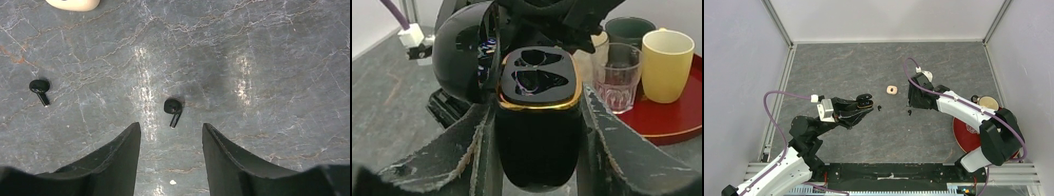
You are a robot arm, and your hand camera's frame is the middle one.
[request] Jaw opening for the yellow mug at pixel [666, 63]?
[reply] 3.0 inches
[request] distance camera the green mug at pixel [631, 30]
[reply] 29.7 inches
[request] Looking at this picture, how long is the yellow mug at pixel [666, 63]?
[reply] 4.7 inches
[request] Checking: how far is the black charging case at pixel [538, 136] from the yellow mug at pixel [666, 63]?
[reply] 21.7 inches
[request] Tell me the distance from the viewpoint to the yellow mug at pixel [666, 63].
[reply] 25.1 inches
